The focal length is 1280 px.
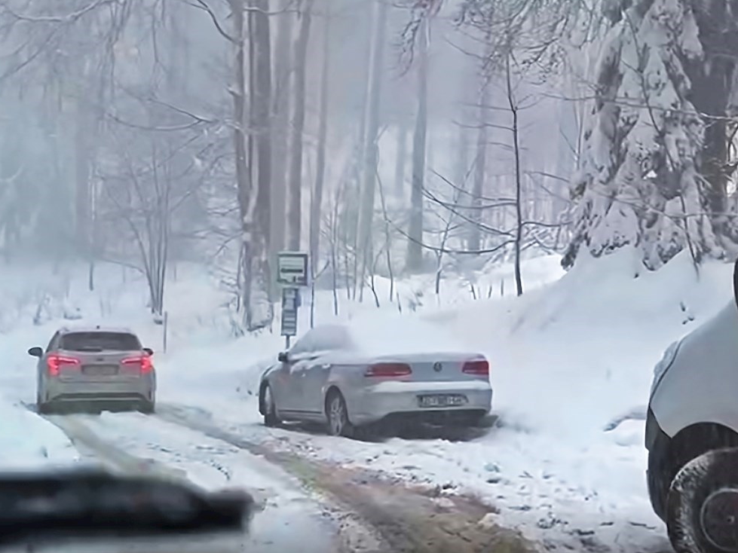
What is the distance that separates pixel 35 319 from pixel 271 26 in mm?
2272

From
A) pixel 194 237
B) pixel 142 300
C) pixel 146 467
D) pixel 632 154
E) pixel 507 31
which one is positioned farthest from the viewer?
pixel 632 154

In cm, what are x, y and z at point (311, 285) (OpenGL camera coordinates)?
(-41, -6, -918)

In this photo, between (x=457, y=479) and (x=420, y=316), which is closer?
(x=457, y=479)

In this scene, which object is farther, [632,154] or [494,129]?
[632,154]

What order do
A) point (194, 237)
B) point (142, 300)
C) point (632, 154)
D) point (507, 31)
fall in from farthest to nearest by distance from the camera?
1. point (632, 154)
2. point (507, 31)
3. point (194, 237)
4. point (142, 300)

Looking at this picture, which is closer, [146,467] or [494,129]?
[146,467]

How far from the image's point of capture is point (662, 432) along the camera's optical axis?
17.3 feet

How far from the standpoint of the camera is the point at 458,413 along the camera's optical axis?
9402 mm

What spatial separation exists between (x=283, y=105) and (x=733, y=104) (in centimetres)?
347

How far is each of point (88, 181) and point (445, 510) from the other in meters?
2.20

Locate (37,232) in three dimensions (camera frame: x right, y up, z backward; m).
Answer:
(-1.31, 0.18, -5.11)

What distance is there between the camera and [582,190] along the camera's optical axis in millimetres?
10696

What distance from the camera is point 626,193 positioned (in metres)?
10.9

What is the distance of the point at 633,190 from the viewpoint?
10.9m

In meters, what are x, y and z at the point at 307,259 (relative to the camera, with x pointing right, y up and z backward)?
(-0.44, 0.12, -9.28)

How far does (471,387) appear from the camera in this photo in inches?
369

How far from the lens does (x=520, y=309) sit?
9702mm

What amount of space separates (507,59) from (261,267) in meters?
2.26

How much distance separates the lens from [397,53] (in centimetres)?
714

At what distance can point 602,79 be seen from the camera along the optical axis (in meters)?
10.8

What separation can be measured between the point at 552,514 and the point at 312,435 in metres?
3.67

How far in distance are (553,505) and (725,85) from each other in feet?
14.6
